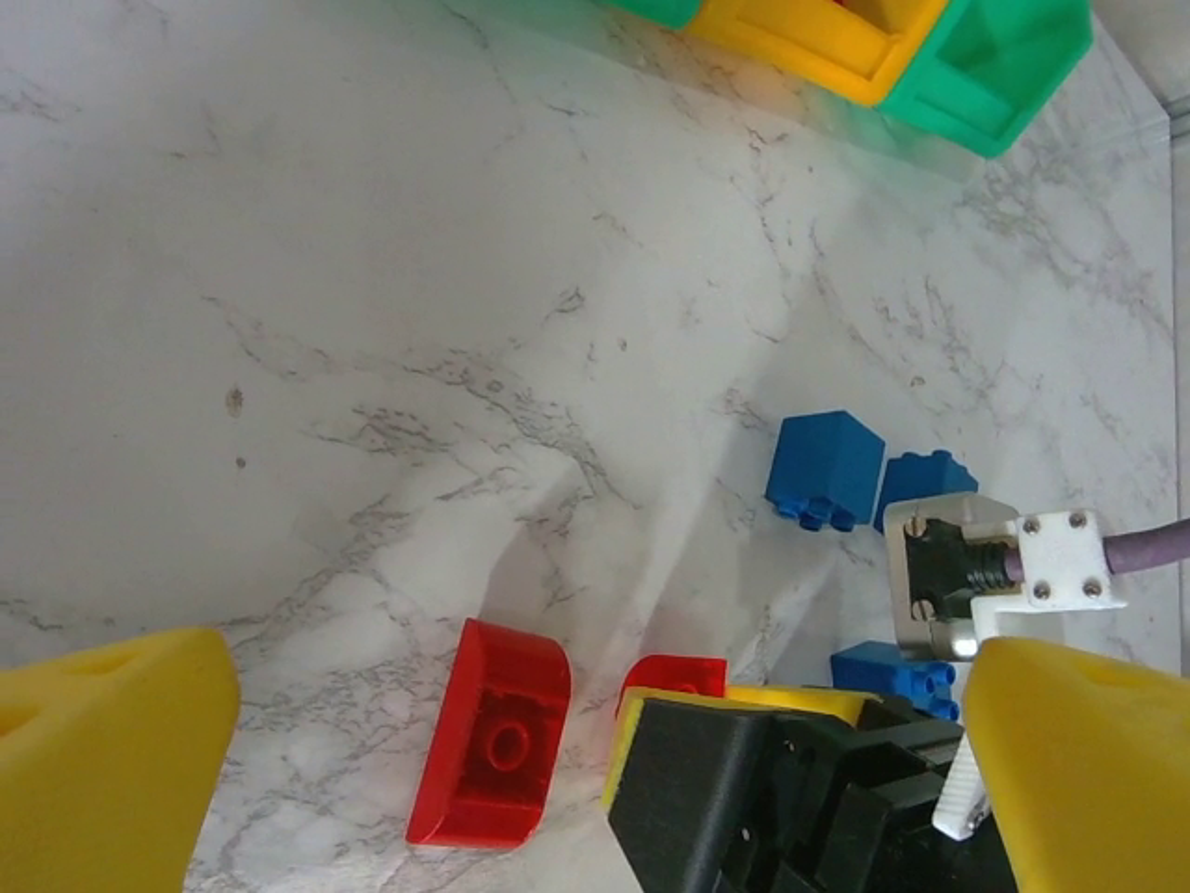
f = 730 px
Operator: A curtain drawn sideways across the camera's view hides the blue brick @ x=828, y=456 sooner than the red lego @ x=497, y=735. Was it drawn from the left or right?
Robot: right
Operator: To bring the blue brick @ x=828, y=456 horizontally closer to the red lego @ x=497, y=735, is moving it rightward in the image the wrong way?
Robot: yes
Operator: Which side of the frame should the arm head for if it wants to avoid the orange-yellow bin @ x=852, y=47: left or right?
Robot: left
